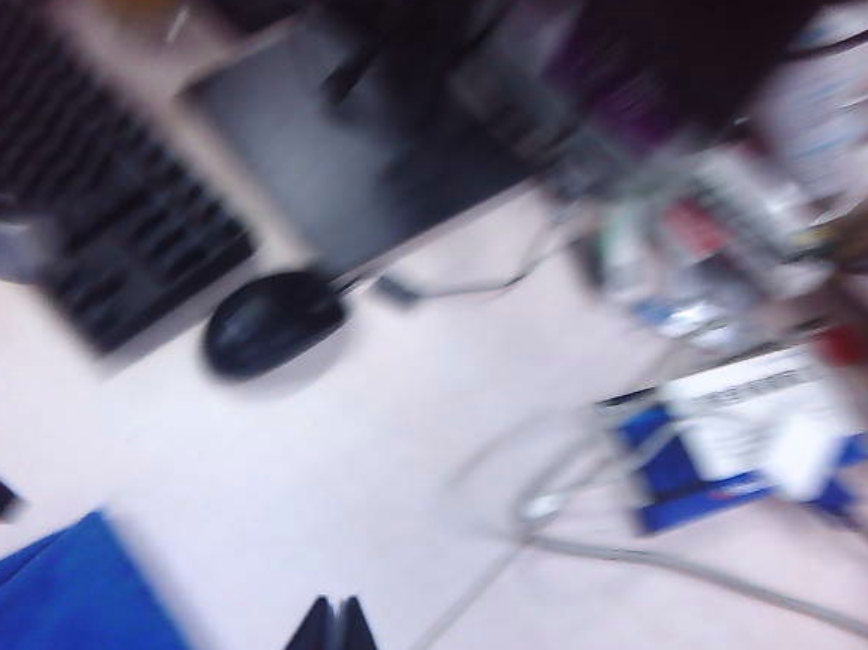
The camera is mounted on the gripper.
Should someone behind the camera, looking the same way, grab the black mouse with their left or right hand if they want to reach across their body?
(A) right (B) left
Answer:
A
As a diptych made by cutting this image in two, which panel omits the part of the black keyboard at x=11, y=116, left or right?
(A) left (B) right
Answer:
B
